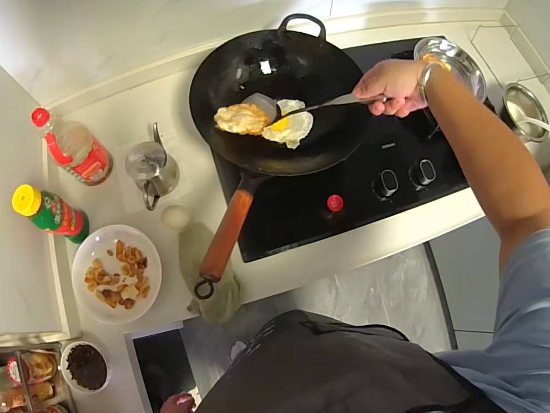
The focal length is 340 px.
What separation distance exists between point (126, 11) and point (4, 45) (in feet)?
0.99

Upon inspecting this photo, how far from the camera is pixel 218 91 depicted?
2.184 ft

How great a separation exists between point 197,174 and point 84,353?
1.522 ft

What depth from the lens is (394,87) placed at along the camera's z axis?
42.7 centimetres

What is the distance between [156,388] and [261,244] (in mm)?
836

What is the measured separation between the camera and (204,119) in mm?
619

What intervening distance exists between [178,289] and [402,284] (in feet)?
3.78

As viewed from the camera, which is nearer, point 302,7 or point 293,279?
point 293,279

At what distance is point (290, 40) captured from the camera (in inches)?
26.78

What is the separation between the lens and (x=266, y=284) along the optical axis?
654mm

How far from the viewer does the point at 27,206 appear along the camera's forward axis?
47.7cm

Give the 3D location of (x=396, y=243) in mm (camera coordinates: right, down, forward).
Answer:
(271, 78, 723)

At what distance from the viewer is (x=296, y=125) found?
696 mm

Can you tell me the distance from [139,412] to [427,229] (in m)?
0.76

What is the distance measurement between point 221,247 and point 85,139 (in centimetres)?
39.4

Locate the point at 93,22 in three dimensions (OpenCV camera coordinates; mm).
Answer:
(-380, -412, 594)

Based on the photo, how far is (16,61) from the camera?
1.900 feet

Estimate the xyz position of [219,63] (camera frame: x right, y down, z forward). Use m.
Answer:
(-0.104, -0.293, 0.650)

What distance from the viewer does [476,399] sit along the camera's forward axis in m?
0.19
